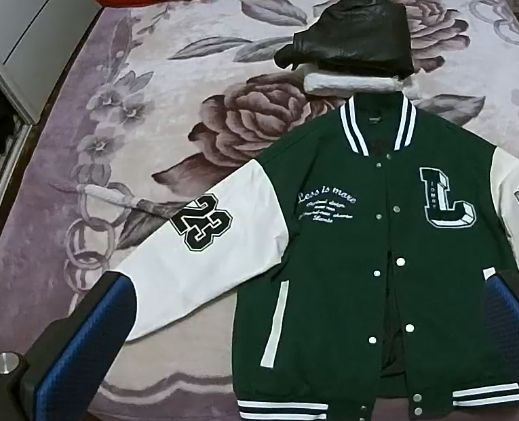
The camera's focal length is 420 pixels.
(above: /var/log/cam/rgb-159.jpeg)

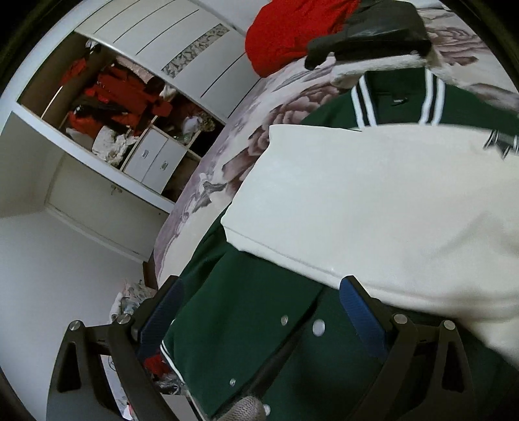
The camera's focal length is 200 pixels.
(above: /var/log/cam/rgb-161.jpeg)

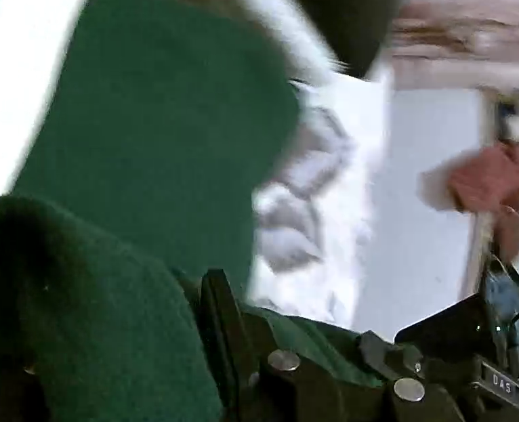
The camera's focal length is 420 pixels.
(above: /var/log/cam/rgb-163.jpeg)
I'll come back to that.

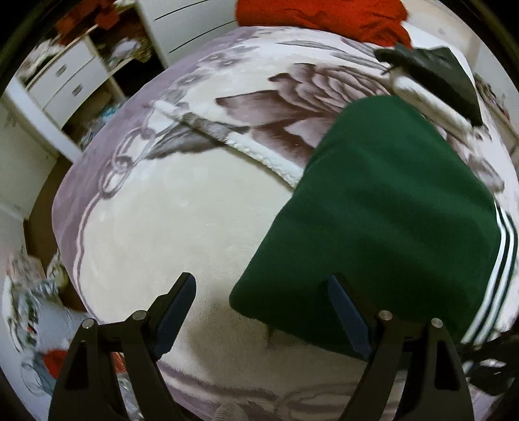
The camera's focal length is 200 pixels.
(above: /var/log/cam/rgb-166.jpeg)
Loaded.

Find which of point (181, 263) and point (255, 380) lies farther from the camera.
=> Point (181, 263)
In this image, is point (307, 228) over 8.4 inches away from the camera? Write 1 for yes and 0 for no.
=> 0
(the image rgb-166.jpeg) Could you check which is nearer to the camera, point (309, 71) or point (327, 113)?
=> Point (327, 113)
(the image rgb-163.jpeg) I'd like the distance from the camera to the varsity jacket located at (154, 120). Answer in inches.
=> 8.0 inches
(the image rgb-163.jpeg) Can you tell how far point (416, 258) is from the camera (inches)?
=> 54.8 inches
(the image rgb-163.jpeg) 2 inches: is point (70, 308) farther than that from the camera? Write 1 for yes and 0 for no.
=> 1
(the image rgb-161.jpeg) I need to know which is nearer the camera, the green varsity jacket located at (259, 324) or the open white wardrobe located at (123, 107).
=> The green varsity jacket
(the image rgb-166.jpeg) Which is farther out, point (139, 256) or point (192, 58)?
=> Point (192, 58)
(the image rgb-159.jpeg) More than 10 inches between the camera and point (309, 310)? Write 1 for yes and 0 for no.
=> 1
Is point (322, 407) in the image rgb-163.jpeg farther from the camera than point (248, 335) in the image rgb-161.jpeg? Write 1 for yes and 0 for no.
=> 0
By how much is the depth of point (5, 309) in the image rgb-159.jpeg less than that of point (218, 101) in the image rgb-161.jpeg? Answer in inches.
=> 19.8 inches
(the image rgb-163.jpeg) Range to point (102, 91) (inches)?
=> 7.1 inches
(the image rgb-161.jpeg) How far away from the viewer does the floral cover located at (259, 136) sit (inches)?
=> 20.3 inches
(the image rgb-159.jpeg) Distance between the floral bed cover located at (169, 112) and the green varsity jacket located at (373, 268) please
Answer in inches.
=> 22.7 inches
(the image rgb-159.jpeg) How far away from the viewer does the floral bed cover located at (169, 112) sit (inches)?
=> 36.5 inches
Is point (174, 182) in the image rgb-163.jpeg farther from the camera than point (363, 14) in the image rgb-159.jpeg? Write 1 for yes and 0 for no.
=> 0
